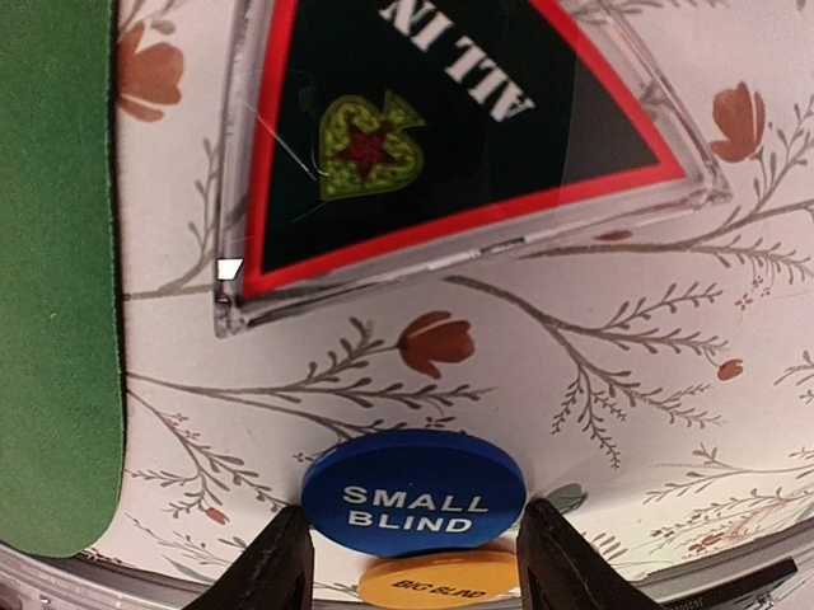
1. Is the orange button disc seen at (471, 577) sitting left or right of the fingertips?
Right.
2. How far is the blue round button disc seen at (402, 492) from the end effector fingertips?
About 2.0 centimetres.
